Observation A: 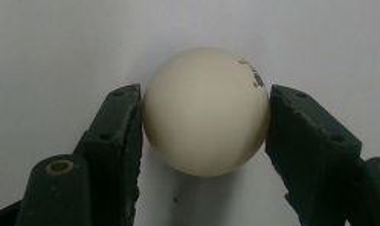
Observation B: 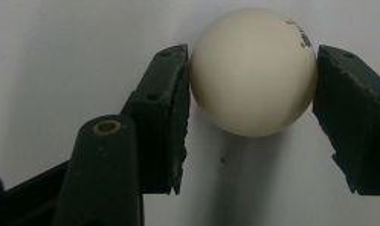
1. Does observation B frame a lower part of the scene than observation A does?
yes
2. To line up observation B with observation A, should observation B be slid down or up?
down
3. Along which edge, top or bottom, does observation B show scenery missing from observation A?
bottom
